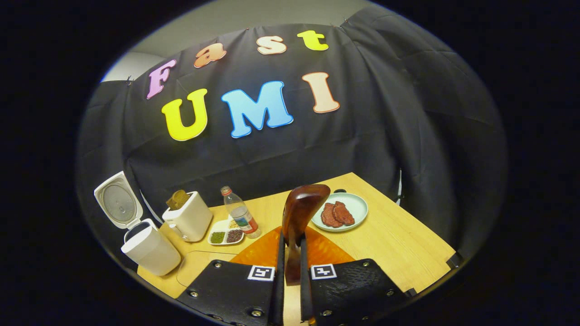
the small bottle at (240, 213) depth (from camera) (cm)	40
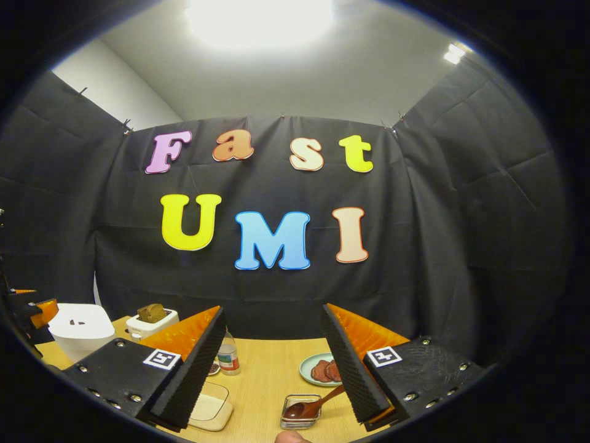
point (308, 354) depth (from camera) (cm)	55
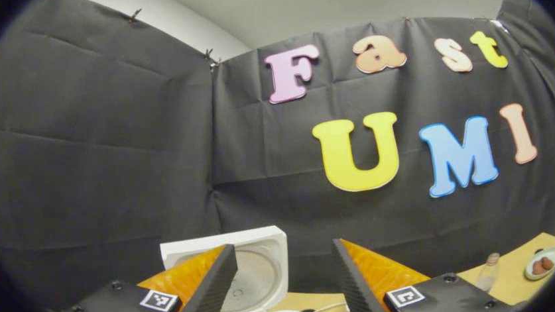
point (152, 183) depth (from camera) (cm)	76
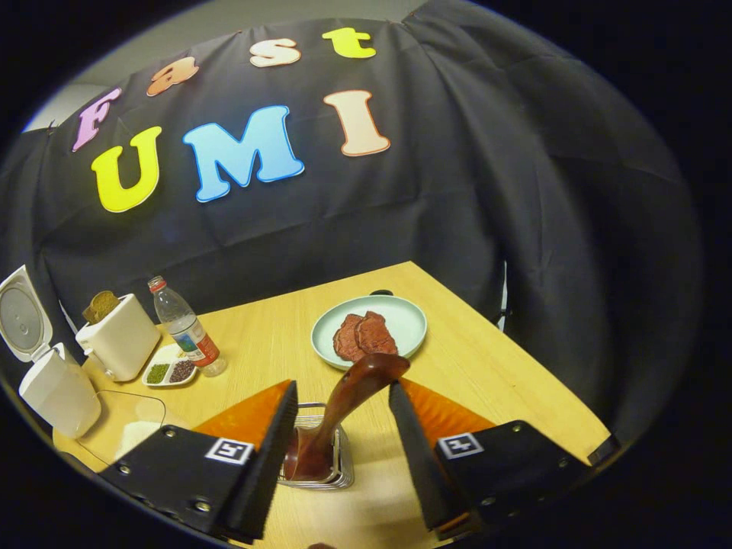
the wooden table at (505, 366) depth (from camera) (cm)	27
